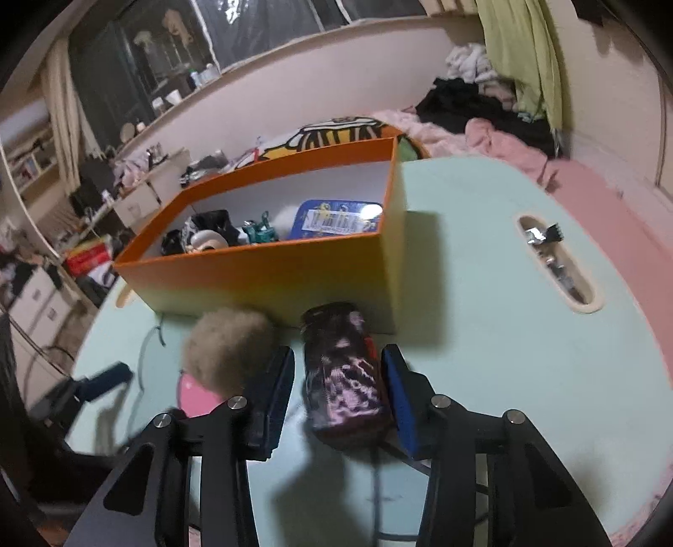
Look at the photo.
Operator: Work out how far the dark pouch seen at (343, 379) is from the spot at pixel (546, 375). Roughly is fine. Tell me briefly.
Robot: It comes to 11 cm.
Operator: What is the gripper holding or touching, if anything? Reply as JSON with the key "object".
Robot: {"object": "dark shiny item with a pale pattern"}
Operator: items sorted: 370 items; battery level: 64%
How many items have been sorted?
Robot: 370 items have been sorted.
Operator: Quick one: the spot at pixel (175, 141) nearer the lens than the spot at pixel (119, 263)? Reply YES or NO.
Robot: NO
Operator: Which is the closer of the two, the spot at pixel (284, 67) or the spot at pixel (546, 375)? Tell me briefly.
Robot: That would be the spot at pixel (546, 375).
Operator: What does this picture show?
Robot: A black two-fingered gripper is at a dark, shiny patterned item on a pale green table, next to an orange and yellow box of small things, with a cluttered bedroom behind.
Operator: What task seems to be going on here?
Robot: The gripper seems to be picking up or putting down a small dark item beside the open box.
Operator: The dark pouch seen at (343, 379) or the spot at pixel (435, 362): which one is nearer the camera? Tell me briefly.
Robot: It looks like the dark pouch seen at (343, 379) is nearer.
